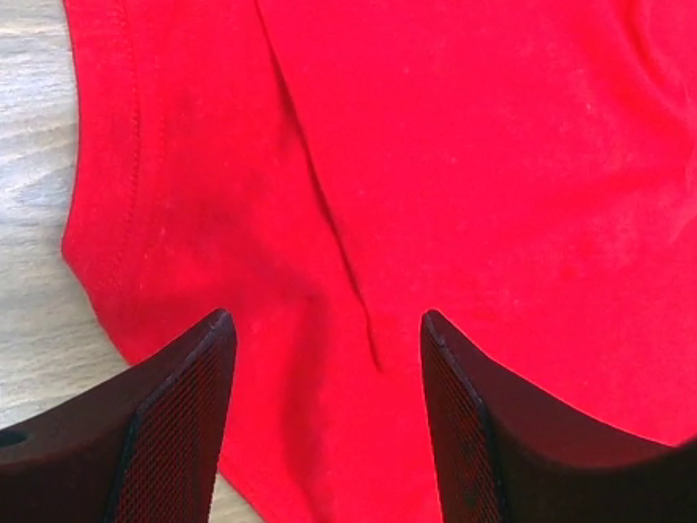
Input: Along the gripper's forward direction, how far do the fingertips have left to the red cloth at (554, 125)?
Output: about 4.3 in
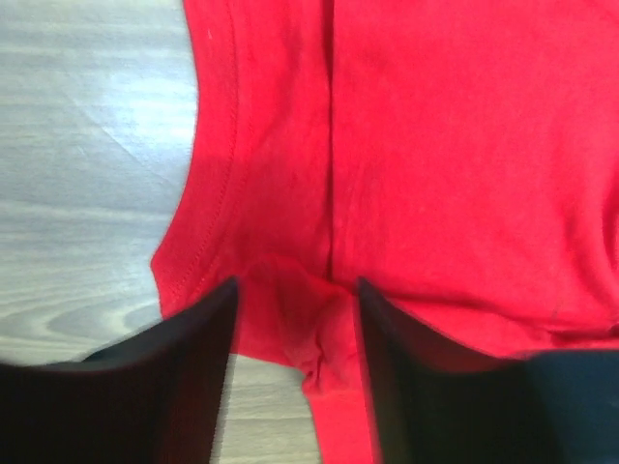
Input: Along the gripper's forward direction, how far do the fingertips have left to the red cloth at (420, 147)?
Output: about 2.4 in
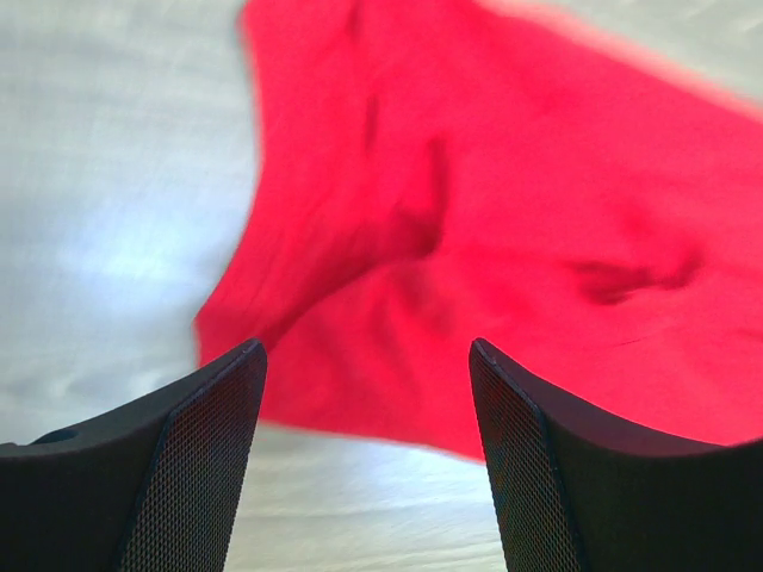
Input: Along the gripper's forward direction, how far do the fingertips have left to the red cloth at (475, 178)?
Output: about 5.0 in
